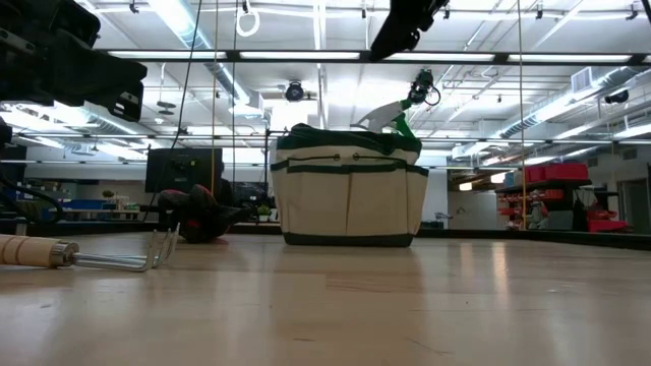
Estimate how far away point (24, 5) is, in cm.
37.6
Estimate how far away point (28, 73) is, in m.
0.335
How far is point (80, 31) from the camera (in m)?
0.376
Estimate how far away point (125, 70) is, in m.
0.336
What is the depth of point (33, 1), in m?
0.343
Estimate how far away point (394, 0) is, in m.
0.454
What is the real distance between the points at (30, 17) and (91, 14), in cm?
5.6
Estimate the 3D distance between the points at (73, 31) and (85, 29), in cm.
1.4
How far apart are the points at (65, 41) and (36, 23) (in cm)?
4.7
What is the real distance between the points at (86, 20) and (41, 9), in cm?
4.3
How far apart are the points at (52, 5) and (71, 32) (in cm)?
3.1
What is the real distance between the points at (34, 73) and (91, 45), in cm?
10.0
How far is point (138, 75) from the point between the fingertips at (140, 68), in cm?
0.8
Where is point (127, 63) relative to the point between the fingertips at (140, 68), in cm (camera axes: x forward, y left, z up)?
-0.7, 1.0, 0.3
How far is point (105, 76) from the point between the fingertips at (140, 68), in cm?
3.4
